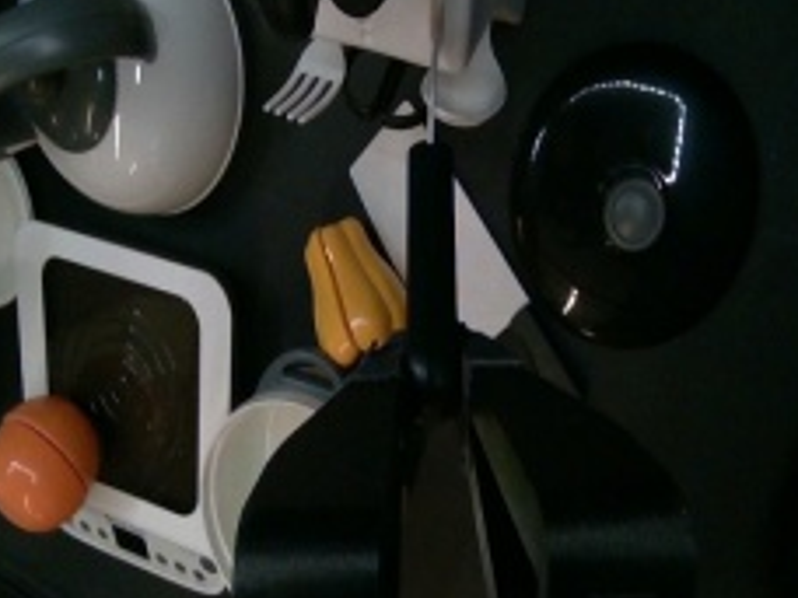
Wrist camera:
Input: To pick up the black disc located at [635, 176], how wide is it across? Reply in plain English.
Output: 108 mm or so.
